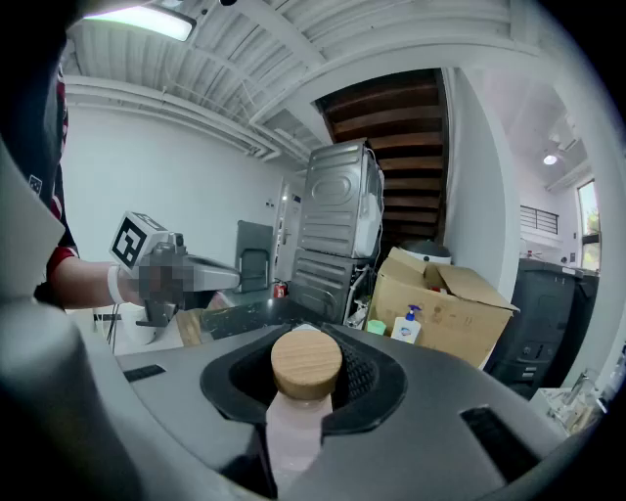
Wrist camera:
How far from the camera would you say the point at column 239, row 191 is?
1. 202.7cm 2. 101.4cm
1. 202.7cm
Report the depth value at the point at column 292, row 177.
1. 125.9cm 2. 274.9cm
2. 274.9cm
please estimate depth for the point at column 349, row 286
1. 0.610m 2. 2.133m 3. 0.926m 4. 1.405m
3. 0.926m
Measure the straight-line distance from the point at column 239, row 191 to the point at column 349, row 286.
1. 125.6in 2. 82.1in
2. 82.1in
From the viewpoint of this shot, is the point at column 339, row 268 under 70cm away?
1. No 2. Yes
1. No
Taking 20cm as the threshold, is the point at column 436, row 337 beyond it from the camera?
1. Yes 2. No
1. Yes
